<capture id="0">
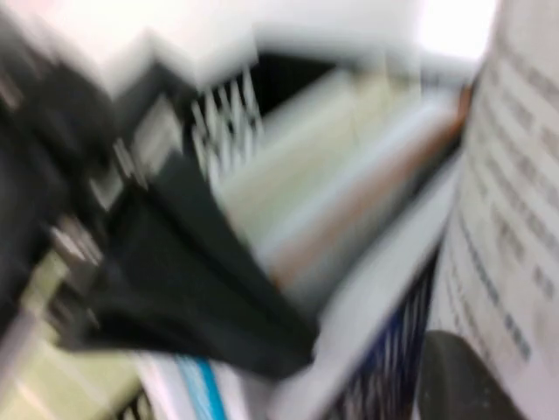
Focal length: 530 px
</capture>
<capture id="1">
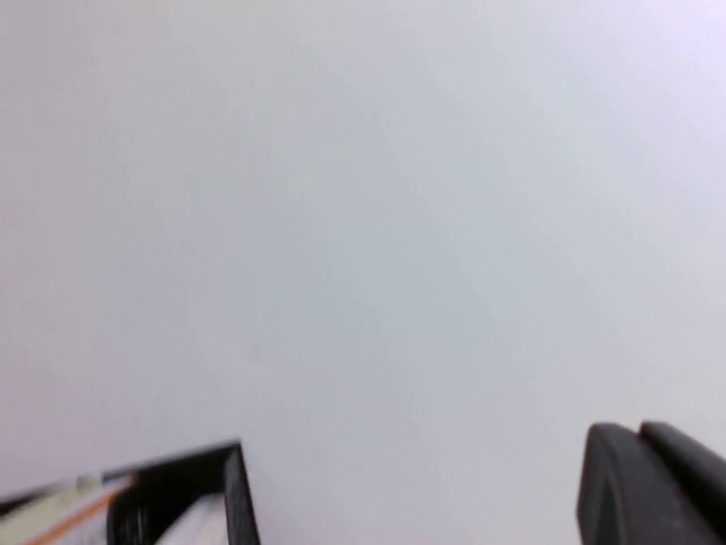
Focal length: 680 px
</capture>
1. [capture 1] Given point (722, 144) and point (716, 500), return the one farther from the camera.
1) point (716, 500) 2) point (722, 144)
2) point (722, 144)
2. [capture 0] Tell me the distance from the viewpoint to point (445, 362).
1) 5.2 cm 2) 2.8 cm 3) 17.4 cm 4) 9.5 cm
4) 9.5 cm
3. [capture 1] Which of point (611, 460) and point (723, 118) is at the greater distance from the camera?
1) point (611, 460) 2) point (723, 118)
2) point (723, 118)
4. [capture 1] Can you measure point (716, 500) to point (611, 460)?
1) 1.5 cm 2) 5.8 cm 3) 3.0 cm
1) 1.5 cm
